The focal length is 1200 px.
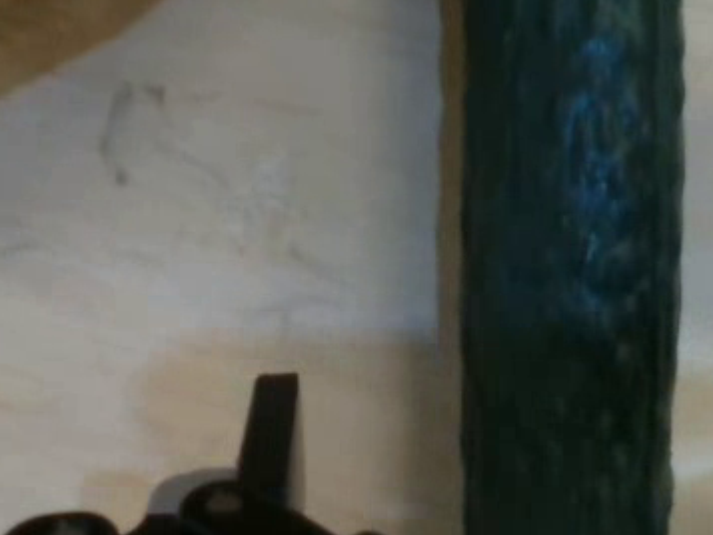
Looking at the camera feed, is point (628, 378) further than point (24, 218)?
No

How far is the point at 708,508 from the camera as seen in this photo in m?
0.223

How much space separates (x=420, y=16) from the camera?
0.789ft

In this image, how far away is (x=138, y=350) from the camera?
0.790ft

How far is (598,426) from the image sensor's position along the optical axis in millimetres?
188

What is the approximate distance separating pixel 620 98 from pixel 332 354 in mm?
78

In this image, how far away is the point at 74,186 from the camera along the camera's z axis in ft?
0.808

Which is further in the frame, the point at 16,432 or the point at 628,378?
the point at 16,432

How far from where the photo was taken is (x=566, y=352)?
7.46 inches

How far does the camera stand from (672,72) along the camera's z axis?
0.194 metres

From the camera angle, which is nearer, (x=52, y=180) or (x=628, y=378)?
(x=628, y=378)

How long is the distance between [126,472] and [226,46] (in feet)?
0.287

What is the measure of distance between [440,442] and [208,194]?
0.220ft

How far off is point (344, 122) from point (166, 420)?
68 mm

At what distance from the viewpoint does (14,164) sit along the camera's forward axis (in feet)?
0.814

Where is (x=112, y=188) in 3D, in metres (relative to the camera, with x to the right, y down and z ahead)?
(-0.050, -0.016, 0.245)

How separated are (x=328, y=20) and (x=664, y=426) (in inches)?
4.14

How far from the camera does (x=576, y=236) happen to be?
189 millimetres

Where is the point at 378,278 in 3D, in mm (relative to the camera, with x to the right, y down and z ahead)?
(4, 2, 236)

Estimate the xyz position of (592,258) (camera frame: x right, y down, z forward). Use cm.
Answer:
(3.7, -0.1, 18.9)

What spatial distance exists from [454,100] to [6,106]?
9.3cm
